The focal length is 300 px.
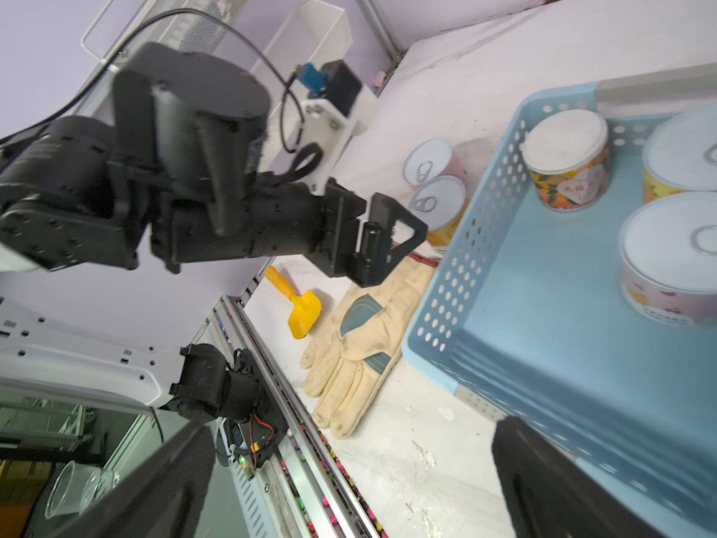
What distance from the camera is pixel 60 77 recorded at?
46.1 cm

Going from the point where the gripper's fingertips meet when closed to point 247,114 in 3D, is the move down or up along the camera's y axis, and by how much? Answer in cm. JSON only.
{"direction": "up", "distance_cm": 11.9}

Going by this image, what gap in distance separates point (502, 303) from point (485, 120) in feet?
0.927

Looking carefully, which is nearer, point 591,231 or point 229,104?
point 229,104

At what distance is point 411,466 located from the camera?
32.0 centimetres

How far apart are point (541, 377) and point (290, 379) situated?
0.350 meters

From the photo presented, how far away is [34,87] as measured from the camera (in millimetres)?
450

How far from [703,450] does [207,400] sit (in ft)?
1.549

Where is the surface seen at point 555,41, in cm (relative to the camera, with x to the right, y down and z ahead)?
(28.9, -31.3, 44.6)

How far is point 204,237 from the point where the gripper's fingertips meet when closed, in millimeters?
152

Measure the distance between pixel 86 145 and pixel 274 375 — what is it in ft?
1.404

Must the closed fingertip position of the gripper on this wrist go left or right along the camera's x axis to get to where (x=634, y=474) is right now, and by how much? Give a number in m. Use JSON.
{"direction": "right", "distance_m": 0.197}

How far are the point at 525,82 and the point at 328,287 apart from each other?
0.419 meters

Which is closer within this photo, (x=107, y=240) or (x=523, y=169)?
(x=107, y=240)

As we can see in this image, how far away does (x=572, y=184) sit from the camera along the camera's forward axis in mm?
299

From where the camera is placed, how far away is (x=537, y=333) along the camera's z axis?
301 mm

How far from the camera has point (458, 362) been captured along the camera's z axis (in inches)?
13.15

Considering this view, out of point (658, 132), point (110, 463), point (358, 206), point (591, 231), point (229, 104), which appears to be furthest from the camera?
point (110, 463)

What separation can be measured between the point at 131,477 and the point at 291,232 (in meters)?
0.172

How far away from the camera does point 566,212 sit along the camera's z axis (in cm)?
33.2

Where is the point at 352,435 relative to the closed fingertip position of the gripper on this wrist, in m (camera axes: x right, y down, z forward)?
(-0.006, 0.142, 0.279)

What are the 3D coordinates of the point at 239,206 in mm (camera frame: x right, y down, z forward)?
(-70, -34, 173)

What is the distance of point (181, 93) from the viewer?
13.2 cm

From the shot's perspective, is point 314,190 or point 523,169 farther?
point 523,169

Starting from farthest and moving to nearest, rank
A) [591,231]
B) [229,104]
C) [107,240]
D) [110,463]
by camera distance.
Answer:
[110,463]
[591,231]
[107,240]
[229,104]

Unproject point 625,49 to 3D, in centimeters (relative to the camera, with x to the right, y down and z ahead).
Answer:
(32.6, -25.0, 37.3)

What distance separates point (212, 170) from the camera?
0.500ft
